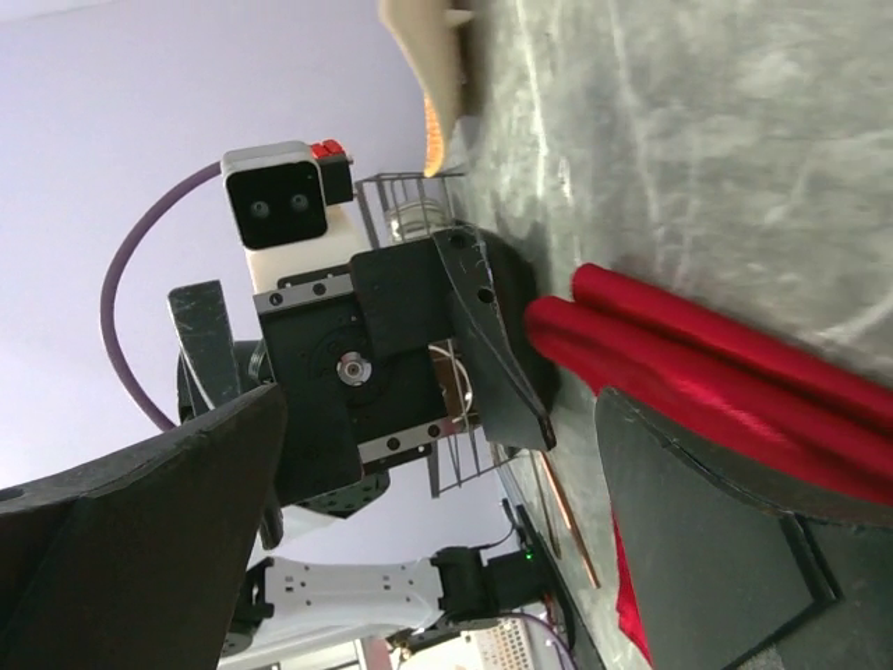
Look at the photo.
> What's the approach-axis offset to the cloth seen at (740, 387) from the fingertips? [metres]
~0.007 m
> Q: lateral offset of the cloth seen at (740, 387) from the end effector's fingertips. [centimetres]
8.6 cm to the right
